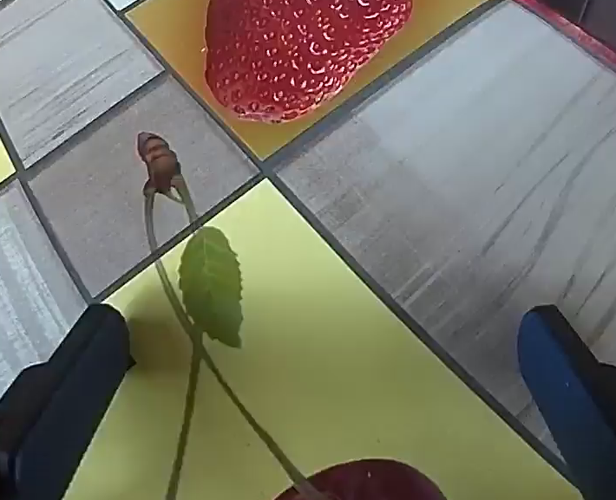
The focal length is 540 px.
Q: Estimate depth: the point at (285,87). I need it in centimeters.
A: 14.3 cm
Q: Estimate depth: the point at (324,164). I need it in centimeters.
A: 13.3 cm
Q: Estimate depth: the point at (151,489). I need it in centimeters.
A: 10.4 cm
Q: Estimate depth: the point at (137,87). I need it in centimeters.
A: 14.7 cm
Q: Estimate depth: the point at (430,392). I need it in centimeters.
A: 11.1 cm
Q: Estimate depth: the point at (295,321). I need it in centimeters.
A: 11.9 cm
